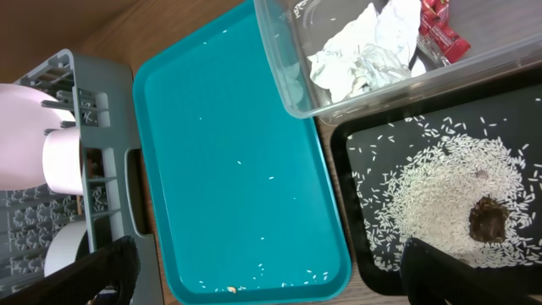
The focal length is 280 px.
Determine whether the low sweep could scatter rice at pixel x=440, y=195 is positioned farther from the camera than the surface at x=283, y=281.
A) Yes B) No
B)
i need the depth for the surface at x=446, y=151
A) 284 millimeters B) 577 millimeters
A)
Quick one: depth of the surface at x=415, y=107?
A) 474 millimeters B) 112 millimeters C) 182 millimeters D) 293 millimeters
D)
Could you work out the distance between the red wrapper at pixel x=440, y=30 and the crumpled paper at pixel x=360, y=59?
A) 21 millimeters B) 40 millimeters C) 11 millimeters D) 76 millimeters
D)
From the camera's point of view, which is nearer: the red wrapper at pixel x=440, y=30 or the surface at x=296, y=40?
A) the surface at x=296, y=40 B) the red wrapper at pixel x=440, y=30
B)
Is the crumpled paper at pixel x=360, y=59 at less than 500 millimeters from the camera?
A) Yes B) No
A)
